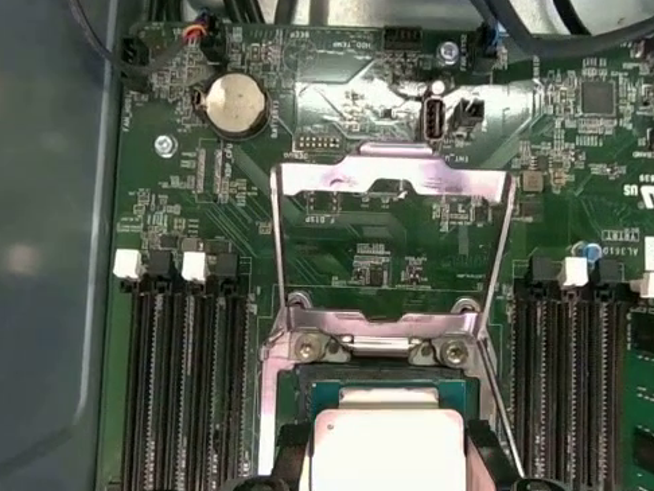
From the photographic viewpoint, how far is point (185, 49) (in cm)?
18.3

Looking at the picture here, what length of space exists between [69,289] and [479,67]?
148mm

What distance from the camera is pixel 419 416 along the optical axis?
0.486 feet

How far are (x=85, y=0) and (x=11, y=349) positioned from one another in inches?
4.07

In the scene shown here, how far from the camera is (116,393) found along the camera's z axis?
17.6 centimetres

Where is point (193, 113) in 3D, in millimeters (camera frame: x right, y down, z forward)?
(-45, -45, 182)

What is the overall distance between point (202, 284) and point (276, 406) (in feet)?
0.15

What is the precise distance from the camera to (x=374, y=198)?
177 millimetres

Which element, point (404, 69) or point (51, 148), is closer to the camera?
point (51, 148)

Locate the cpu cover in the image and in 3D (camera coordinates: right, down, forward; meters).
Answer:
(333, 178), at (0.002, -0.017, 0.134)

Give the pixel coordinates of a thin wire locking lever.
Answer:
(501, 245)

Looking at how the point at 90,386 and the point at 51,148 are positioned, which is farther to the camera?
the point at 90,386

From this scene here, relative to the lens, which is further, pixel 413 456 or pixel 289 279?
pixel 289 279

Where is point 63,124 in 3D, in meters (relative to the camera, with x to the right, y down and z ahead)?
(-0.075, -0.035, 0.155)

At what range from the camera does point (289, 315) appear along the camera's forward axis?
6.89 inches

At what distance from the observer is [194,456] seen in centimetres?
17.5

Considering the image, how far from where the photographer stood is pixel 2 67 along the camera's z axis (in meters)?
0.13

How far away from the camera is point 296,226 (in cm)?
17.8

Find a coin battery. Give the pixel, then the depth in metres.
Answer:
[234,104], 0.175 metres

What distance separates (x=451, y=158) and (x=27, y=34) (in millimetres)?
127
